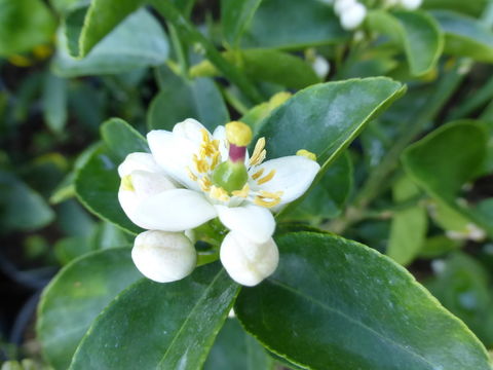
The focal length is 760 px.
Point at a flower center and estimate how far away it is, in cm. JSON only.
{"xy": [235, 160], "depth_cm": 11.7}
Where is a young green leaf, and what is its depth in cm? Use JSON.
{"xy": [116, 48], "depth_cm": 18.8}
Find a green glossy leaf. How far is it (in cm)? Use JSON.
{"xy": [327, 116], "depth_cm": 12.6}
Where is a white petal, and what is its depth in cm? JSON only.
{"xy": [175, 211], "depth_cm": 11.3}
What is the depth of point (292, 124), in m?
0.13
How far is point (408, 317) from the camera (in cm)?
11.2
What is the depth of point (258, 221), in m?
0.11
